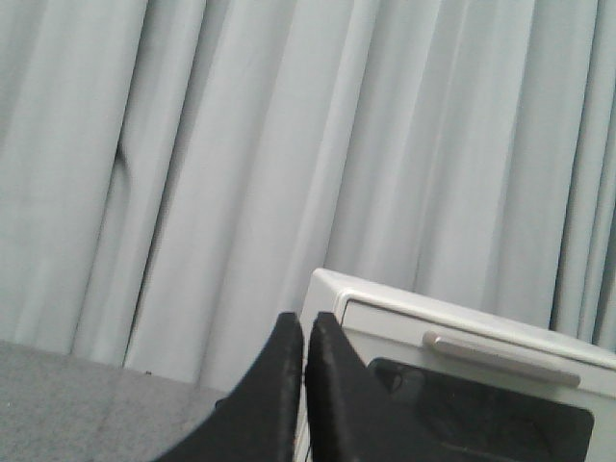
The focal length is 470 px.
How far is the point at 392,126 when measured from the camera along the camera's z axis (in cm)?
74.5

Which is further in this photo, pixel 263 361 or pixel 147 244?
pixel 147 244

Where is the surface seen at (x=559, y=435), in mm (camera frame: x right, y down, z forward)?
(233, 208, 445)

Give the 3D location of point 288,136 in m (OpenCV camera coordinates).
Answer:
(-0.030, -0.112, 0.702)

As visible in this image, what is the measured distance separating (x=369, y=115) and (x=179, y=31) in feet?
0.994

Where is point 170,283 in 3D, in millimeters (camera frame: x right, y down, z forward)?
(-194, 101, 669)

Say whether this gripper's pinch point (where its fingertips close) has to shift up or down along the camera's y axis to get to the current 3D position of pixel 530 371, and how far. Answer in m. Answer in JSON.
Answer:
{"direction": "down", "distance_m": 0.108}

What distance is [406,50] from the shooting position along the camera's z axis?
0.749 metres

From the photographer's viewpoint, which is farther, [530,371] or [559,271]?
[559,271]

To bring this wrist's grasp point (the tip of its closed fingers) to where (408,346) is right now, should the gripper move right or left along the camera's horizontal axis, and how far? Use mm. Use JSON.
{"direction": "right", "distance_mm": 89}

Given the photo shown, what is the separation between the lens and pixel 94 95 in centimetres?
66.0

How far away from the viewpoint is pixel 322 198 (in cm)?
70.3

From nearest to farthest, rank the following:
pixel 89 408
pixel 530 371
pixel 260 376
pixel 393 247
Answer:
pixel 260 376 < pixel 530 371 < pixel 89 408 < pixel 393 247

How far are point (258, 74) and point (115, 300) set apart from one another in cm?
37.8

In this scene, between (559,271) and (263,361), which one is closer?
(263,361)

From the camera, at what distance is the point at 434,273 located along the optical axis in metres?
0.756

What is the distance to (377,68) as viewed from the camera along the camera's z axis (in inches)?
29.29

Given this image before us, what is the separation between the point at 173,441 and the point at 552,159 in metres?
0.677

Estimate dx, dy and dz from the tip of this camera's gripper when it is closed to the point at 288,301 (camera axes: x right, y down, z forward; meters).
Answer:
(-0.029, 0.099, 0.579)

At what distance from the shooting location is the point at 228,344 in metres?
0.687

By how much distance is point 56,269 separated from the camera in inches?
25.74

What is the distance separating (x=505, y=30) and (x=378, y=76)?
214 millimetres

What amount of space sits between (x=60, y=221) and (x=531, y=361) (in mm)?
599

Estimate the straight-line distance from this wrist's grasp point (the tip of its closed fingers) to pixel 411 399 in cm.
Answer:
34.9

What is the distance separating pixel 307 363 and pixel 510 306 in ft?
2.471

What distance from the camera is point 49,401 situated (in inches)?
19.98

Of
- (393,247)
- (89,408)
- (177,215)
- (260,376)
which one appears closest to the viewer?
(260,376)
